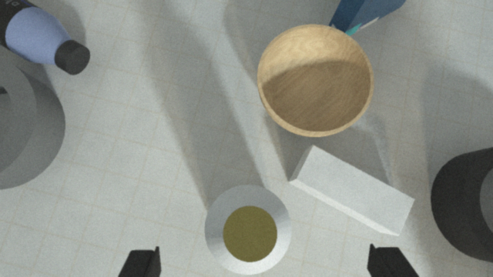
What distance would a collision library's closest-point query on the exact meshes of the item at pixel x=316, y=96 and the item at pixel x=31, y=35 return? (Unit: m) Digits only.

0.163

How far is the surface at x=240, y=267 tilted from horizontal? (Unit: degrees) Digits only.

59

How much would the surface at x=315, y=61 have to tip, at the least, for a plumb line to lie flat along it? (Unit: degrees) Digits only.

42

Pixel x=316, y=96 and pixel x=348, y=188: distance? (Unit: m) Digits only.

0.101

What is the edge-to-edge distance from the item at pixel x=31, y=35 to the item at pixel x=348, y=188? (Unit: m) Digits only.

0.227

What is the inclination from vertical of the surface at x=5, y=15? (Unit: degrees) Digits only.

86

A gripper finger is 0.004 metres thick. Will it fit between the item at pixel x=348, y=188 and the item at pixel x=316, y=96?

Yes.

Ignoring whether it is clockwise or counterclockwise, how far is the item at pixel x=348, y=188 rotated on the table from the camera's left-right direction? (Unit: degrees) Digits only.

29

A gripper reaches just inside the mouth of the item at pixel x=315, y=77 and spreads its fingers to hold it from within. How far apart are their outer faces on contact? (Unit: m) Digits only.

0.097

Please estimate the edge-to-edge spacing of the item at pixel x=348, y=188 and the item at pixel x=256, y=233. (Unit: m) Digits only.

0.026

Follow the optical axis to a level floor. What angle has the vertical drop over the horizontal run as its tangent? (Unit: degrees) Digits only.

79

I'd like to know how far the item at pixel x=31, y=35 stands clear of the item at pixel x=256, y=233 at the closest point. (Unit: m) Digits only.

0.185

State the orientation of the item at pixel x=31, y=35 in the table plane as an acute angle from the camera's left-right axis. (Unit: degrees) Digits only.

31

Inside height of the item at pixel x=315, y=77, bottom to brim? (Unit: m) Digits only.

0.043

